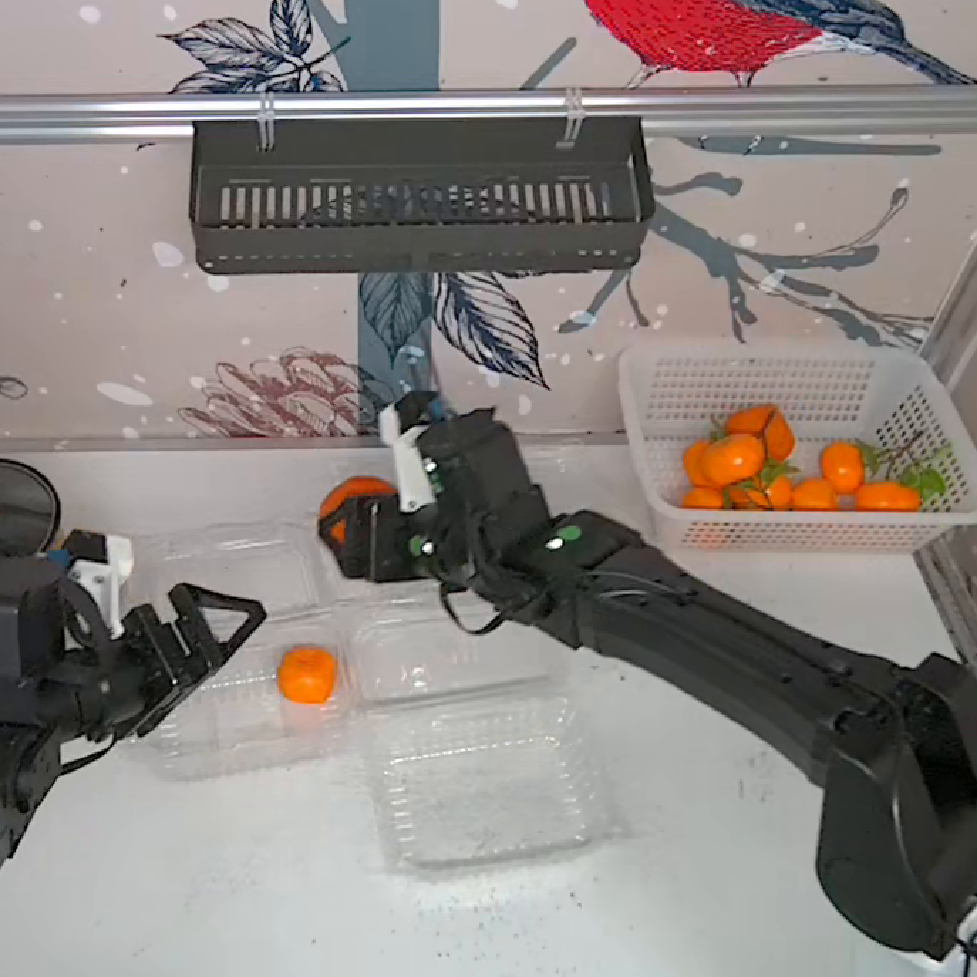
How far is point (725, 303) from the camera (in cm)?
115.2
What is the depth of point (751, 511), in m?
1.10
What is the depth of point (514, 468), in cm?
69.0
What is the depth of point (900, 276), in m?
1.10
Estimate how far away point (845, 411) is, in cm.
122.3
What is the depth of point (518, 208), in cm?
107.5
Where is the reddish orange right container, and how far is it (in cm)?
(770, 424), 114.3 cm
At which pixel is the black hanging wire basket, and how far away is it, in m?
(541, 192), 0.956 m
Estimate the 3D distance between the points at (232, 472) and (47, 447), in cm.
22.6
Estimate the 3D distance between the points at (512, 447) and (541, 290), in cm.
50.1
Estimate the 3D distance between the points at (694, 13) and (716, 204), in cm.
19.4
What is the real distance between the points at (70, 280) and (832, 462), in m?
0.85
